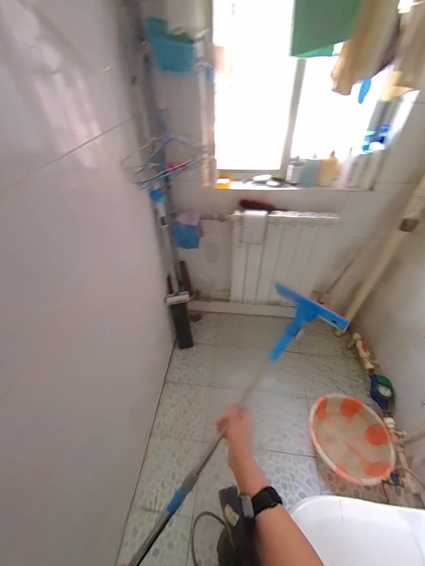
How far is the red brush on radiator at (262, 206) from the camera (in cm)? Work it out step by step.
Opposite edges: (237, 204), (285, 209)
True size ~ 23.9 cm
Size in the image = sqrt((285 - 237)**2 + (209 - 204)**2) = 48 px
Focal length ~ 240 px
Depth = focal length * true size / size in the image = 240 * 23.9 / 48 = 119.5 cm
